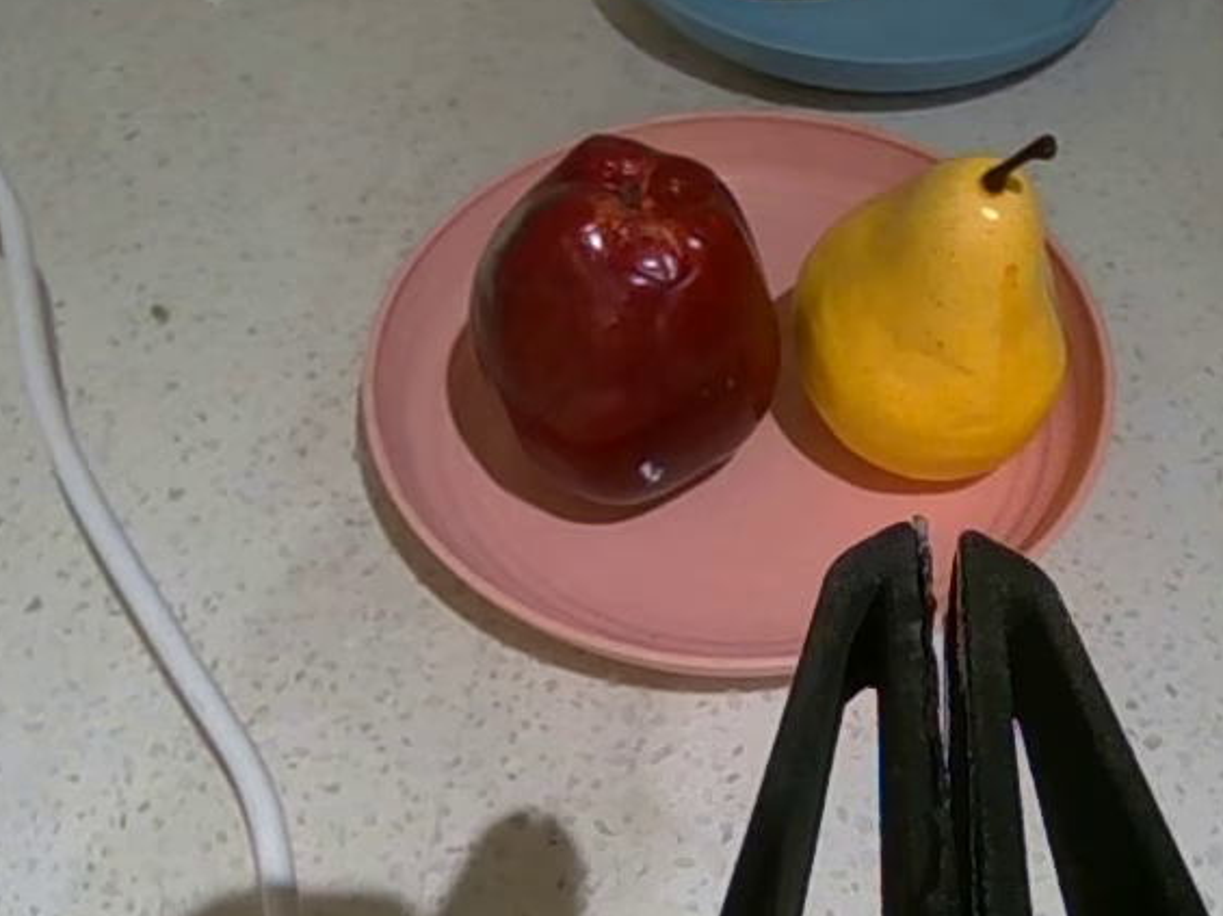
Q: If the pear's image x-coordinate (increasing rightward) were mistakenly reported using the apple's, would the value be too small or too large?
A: too small
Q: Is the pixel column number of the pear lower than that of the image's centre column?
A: no
